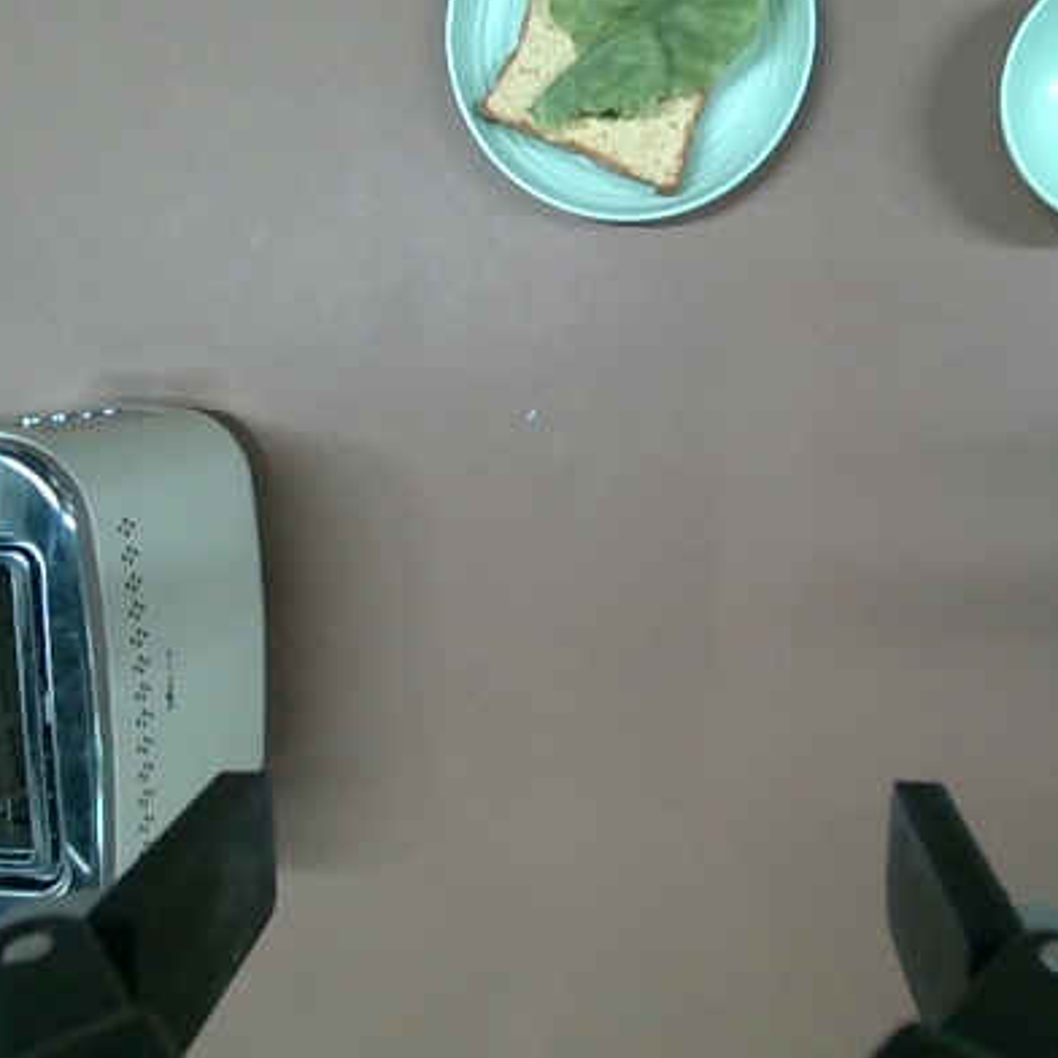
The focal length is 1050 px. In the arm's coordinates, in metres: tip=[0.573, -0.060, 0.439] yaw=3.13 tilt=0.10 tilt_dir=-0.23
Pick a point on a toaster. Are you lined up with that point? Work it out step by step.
Toaster: at (66, 551)
Where the gripper would land: (705, 499)
Gap right in the picture ≈ -0.271 m
Gap up in the picture ≈ 0.000 m
Picture right, in the arm's axes = (cos(yaw), sin(yaw)) = (cos(3.13), sin(3.13)) = (-1.000, 0.012)
Picture up, in the arm's axes = (-sin(yaw), cos(yaw)) = (-0.012, -1.000)
Move = gap right × picture right + gap up × picture up = -0.271 × (-1.000, 0.012) + 0.000 × (-0.012, -1.000) = (0.271, -0.003) m
New position = tip + move = (0.573, -0.060) + (0.271, -0.003) = (0.844, -0.063) m
Distance to move = √(0.271² + (-0.003)²) = 0.271 m
Lined up (within 0.02 m)? 0.271 ≥ 0.02, so no
